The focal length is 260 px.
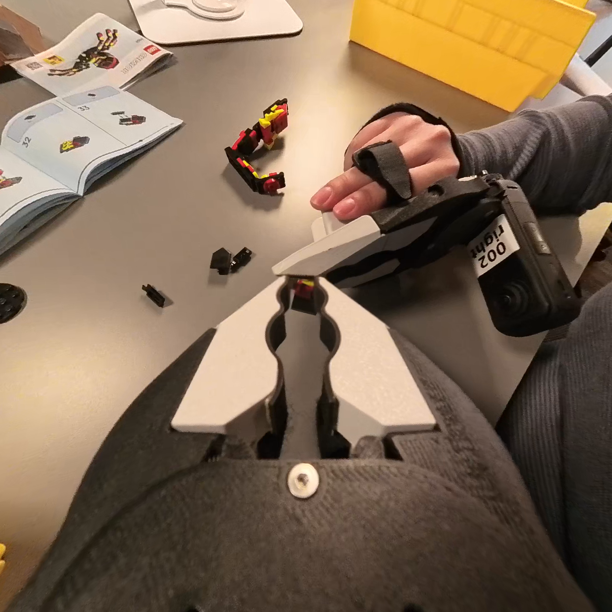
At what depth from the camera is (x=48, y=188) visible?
218 mm

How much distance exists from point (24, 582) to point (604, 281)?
1818mm

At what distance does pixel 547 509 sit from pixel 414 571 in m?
0.232

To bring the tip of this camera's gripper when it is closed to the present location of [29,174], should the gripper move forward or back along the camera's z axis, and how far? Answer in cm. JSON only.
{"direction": "forward", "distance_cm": 7.0}

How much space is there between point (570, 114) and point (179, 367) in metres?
0.378

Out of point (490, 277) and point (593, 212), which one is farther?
point (593, 212)

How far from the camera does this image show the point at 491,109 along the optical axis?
14.31 inches

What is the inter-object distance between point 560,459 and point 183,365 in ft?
0.882

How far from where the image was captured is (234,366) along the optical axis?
0.262ft

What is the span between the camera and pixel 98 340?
19.0 centimetres

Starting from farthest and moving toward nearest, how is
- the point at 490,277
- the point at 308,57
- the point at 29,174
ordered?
1. the point at 308,57
2. the point at 29,174
3. the point at 490,277

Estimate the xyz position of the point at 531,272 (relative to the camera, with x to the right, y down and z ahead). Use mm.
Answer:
(141, -21, 160)

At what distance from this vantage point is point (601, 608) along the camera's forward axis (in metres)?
0.141

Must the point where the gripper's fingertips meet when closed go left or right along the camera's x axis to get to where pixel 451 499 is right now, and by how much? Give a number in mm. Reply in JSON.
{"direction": "right", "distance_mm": 27}

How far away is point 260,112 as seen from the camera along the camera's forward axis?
30.7 centimetres

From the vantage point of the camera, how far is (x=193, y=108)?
29.6 centimetres

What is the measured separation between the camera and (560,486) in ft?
0.595

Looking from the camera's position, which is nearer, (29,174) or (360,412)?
(360,412)

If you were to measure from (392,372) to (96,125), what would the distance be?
13.97 inches

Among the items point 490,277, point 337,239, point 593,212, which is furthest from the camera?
point 593,212

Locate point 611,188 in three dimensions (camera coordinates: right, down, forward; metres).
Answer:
(0.301, -0.116, 0.252)

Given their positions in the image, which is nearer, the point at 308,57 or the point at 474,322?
the point at 474,322

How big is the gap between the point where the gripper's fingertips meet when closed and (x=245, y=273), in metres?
0.091

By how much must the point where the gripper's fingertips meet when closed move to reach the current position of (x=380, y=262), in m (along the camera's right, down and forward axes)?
(0.053, -0.016, 0.032)

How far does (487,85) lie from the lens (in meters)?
0.352

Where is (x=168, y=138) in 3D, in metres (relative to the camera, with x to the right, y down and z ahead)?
(-0.147, -0.180, 0.275)

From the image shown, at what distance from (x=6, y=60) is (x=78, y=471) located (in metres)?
0.428
